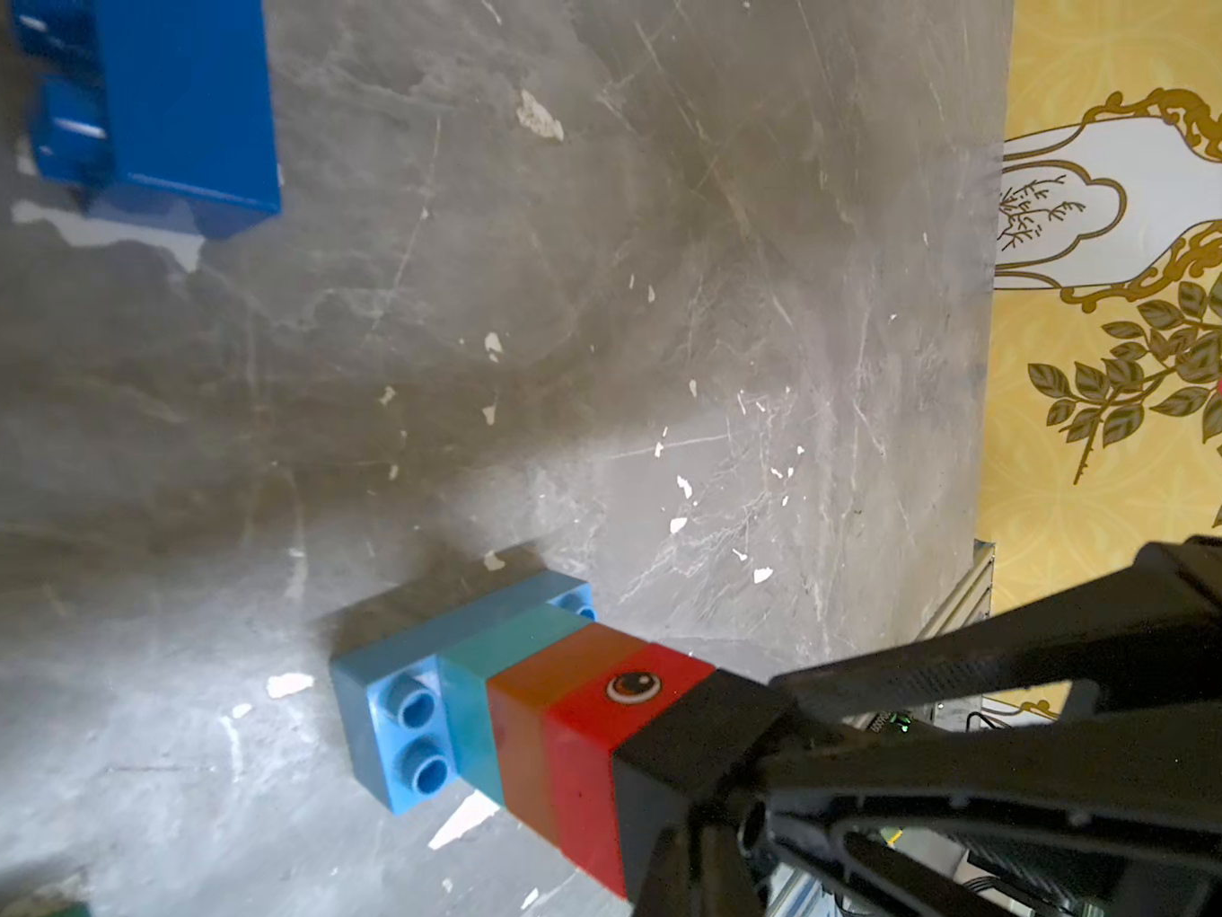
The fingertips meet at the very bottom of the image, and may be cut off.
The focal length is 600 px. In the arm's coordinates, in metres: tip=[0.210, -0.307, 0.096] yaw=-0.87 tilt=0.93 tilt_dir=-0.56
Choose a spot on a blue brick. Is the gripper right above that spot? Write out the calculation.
Blue brick: pixel (383, 738)
Going straight down, the gripper lands at: (565, 791)
Gap right in the image ≈ -0.011 m
Gap up in the image ≈ -0.001 m
Image right, in the arm's axes = (cos(yaw), sin(yaw)) = (cos(-0.87), sin(-0.87)) = (0.645, -0.764)
Image up, in the arm's axes = (-sin(yaw), cos(yaw)) = (0.764, 0.645)
Move = gap right × image right + gap up × image up = -0.011 × (0.645, -0.764) + (-0.001) × (0.764, 0.645) = (-0.008, 0.008) m
New position = tip + move = (0.210, -0.307) + (-0.008, 0.008) = (0.202, -0.299) m
Distance to move = √((-0.008)² + 0.008²) = 0.011 m
Lined up (within 0.02 m)? 0.011 < 0.02, so yes
